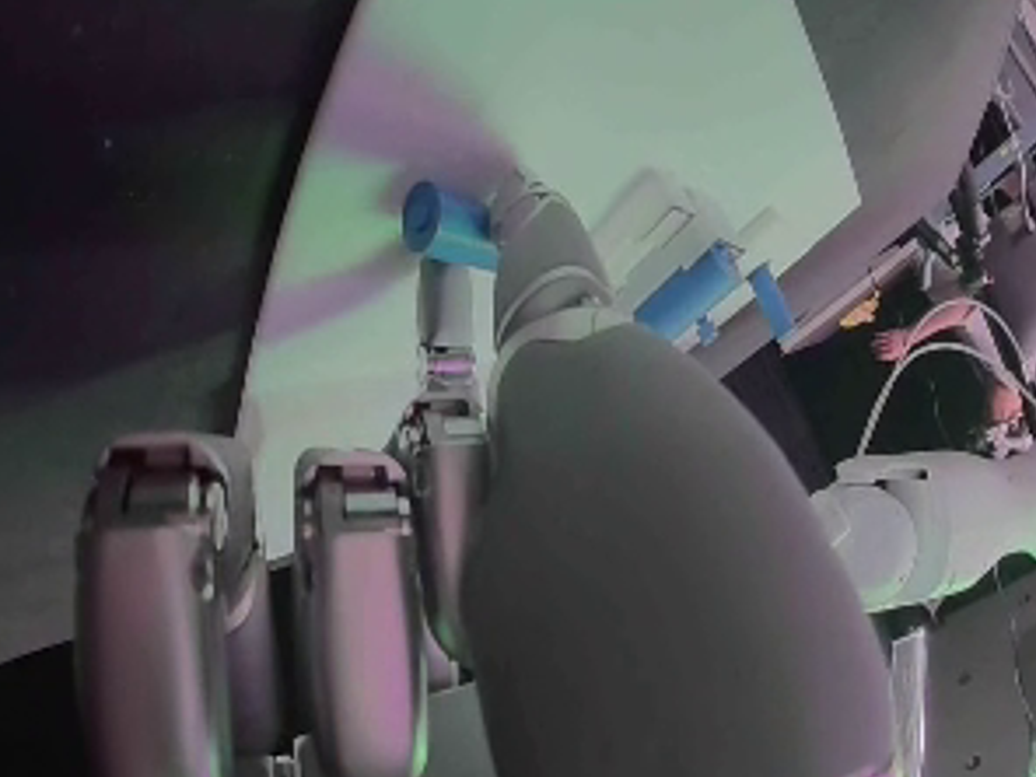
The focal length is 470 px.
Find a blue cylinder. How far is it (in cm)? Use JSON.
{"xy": [439, 225], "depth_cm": 10.7}
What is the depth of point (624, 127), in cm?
12.6
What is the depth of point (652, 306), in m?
0.199
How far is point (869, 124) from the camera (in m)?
0.205
